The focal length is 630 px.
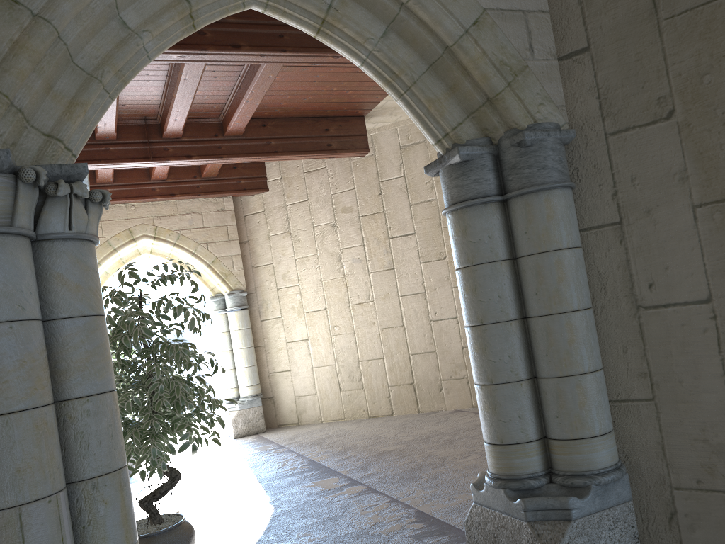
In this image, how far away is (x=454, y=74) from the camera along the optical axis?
2.34 meters

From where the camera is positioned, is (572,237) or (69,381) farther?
(572,237)

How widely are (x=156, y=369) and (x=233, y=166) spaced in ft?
17.1

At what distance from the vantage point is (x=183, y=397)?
3.01m

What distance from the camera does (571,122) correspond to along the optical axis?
2475 mm

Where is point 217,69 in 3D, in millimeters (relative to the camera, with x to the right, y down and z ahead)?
(-1168, -1866, 5058)

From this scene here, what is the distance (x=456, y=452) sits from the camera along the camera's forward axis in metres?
4.96

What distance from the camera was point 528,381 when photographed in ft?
7.85

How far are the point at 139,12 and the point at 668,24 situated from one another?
5.96 ft

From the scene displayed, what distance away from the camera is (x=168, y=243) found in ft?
24.4

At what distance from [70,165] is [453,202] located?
136 cm

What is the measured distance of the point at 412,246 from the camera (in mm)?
7174

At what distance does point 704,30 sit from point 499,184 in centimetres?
85

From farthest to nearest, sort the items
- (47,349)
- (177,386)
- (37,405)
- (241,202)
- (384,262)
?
(241,202) > (384,262) > (177,386) > (47,349) > (37,405)

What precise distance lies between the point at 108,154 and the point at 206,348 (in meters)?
4.13

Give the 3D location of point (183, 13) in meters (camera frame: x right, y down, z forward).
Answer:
(-0.58, -0.94, 2.05)

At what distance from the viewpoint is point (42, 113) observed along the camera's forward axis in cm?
184

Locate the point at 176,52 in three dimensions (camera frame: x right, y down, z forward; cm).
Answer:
(-113, -151, 380)

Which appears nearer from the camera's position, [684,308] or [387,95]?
[684,308]

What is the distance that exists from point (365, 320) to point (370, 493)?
11.1 ft

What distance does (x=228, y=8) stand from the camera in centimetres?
217

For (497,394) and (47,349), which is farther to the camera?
(497,394)

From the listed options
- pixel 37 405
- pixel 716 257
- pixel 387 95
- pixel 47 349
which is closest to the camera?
pixel 37 405
